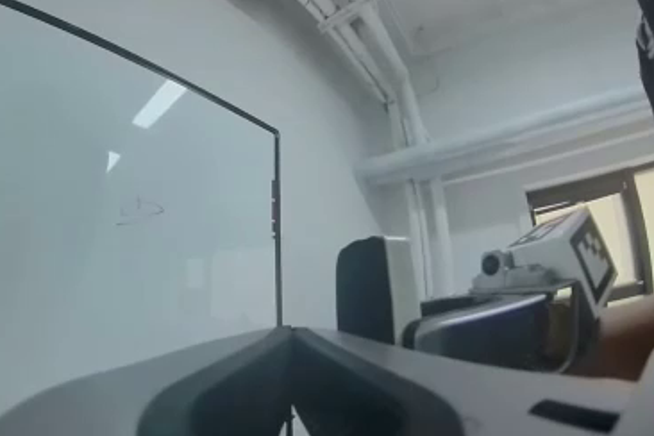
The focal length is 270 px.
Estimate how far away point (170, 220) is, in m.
0.51
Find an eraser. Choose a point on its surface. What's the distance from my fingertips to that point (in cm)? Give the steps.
Where the fingertips would meet: at (310, 319), depth ~ 11.0 cm
Eraser: at (374, 288), depth ~ 14.7 cm
Forward = object depth - fingertip depth = 14.7 - 11.0 = 3.7 cm
Right of the fingertips ~ 3.9 cm
Down from the fingertips ~ 0.0 cm
Distance = sqrt(forward**2 + right**2 + down**2) = sqrt(3.7**2 + 3.9**2 + 0.0**2) = 5.4 cm
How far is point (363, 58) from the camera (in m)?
1.77
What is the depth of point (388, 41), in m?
1.66
